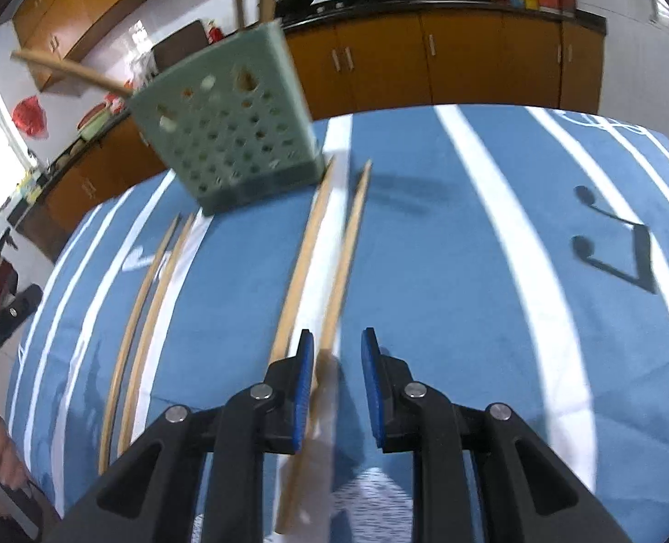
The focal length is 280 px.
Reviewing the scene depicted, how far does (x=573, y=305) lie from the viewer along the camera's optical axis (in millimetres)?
116

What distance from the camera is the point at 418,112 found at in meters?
0.284

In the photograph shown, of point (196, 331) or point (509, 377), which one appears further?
point (196, 331)

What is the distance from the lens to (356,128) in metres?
0.285

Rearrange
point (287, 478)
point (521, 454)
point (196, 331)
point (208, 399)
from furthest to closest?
1. point (196, 331)
2. point (208, 399)
3. point (287, 478)
4. point (521, 454)

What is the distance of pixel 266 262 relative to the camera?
0.194 m

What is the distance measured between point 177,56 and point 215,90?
1.894m

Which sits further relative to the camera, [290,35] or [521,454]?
[290,35]

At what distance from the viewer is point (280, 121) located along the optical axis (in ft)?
0.613

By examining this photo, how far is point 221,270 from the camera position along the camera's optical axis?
0.660ft

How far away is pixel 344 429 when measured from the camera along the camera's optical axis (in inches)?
4.59

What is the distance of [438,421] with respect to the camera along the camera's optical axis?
0.062 m

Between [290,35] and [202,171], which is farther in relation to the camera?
[290,35]

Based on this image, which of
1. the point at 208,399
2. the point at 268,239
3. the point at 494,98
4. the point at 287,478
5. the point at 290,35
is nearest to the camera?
the point at 287,478

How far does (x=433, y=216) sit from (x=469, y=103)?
1365mm

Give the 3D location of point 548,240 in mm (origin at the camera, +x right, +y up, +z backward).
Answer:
(140, 20, -145)

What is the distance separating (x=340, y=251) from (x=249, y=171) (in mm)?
111

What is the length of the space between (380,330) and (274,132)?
0.532 feet

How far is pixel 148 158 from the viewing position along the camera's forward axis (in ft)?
4.266

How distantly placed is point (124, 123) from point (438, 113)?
1673 mm

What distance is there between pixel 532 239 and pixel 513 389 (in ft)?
0.323

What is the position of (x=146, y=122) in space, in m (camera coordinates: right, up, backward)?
(-0.149, 0.118, -0.162)

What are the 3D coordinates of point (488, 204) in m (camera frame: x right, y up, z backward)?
(0.110, 0.048, -0.176)
